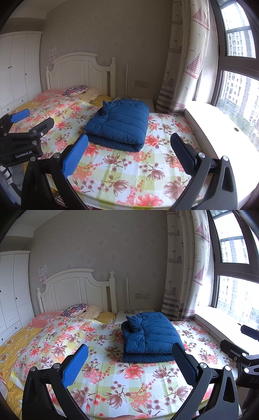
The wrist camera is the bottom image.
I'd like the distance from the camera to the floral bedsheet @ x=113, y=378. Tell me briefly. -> It's 32.2 centimeters away.
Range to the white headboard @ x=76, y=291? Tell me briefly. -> 130.7 centimeters.
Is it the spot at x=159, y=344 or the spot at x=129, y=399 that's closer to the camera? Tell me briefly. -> The spot at x=129, y=399 is closest.
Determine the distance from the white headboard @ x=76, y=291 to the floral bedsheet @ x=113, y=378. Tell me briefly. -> Roughly 138.0 centimeters.
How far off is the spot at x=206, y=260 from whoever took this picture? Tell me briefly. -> Estimated at 49.4 centimeters.
